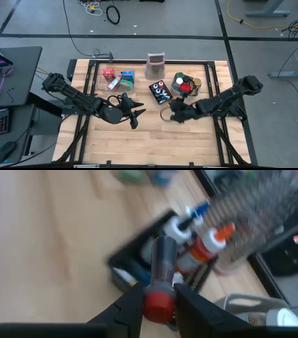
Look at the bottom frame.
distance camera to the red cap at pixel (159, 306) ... 8.9 centimetres
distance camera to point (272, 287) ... 38.3 centimetres
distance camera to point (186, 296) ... 8.3 centimetres
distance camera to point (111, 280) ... 24.0 centimetres
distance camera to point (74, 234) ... 24.9 centimetres
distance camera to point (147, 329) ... 23.0 centimetres
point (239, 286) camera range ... 35.9 centimetres
